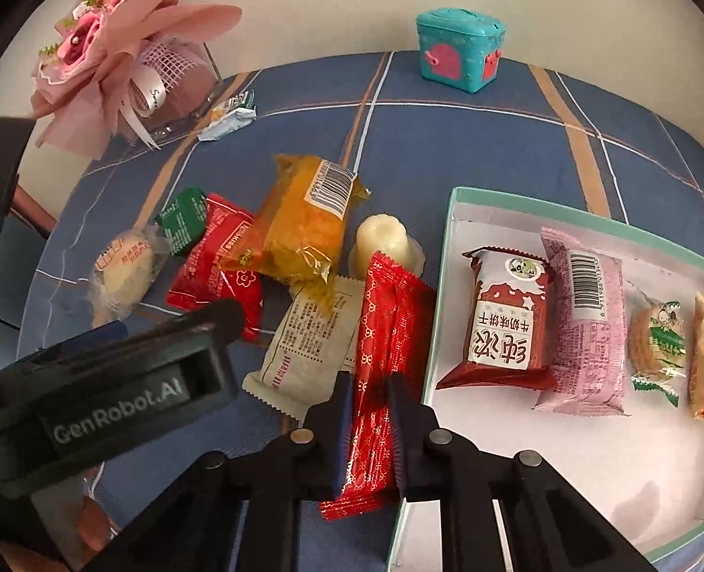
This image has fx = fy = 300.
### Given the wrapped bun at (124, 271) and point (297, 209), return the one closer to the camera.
Point (297, 209) is nearer.

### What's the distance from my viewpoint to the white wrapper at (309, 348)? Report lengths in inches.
Depth: 6.1 inches.

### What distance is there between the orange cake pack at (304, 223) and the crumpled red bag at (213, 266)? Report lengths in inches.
roughly 2.4 inches

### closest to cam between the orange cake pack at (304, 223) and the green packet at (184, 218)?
Closer: the orange cake pack

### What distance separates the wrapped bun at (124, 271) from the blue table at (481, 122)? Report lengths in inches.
About 13.0 inches.

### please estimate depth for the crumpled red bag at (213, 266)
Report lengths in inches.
Maybe 6.2 inches.

